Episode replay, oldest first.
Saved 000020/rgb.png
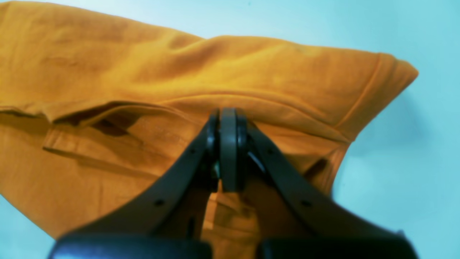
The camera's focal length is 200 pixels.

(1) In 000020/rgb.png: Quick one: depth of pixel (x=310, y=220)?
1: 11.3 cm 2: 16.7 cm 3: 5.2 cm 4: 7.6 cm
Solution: 3: 5.2 cm
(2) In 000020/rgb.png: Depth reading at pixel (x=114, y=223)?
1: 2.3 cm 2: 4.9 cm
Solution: 2: 4.9 cm
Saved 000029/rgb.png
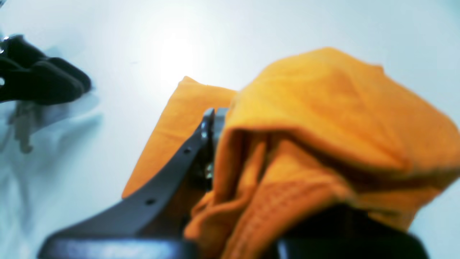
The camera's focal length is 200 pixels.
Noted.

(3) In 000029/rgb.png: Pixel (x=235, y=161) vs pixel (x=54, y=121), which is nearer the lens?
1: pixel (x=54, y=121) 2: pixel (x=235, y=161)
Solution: 2: pixel (x=235, y=161)
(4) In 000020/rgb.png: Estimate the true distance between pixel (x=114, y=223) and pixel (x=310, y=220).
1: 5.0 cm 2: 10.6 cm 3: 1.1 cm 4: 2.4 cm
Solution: 1: 5.0 cm
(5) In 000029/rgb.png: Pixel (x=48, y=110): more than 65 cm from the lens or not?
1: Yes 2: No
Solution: 2: No
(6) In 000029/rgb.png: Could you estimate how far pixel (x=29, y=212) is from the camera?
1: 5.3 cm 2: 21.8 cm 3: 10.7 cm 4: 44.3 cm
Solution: 2: 21.8 cm
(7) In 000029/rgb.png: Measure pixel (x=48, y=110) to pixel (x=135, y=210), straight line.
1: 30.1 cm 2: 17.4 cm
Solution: 1: 30.1 cm
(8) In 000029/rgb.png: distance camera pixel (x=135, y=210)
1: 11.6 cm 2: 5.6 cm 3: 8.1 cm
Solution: 2: 5.6 cm
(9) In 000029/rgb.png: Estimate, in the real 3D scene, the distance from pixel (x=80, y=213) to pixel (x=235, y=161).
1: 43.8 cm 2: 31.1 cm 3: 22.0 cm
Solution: 3: 22.0 cm
